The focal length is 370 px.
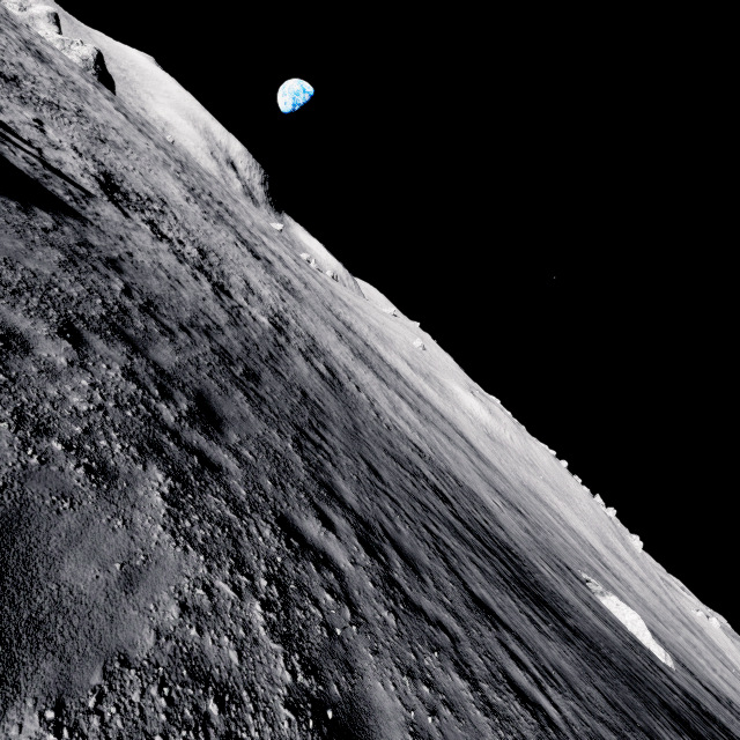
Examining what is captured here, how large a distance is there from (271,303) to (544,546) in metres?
26.4

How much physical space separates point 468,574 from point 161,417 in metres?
7.51

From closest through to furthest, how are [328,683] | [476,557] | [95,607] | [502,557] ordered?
[95,607], [328,683], [476,557], [502,557]

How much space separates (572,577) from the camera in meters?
25.4

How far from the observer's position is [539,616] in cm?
1000

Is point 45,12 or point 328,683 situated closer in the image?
point 328,683

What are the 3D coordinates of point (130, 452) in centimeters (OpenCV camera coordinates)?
(-229, 79, 354)

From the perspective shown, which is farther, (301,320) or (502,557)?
(301,320)

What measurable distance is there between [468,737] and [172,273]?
14.3 metres

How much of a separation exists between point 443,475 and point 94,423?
19.2 metres

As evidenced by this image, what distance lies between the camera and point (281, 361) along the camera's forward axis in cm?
1427

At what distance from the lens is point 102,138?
87.8 feet

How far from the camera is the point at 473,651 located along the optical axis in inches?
208

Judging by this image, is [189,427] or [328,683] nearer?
[328,683]

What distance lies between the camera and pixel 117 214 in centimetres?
1435

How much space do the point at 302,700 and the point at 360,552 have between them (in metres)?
2.77

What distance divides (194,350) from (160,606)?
619 cm

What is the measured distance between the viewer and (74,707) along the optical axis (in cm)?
172

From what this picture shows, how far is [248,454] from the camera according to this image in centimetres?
539

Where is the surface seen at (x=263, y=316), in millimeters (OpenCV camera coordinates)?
(-5655, -2843, 19562)

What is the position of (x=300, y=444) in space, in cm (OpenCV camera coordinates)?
(-144, 153, 761)

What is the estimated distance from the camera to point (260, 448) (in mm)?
5957

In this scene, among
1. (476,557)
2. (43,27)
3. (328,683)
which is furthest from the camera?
(43,27)
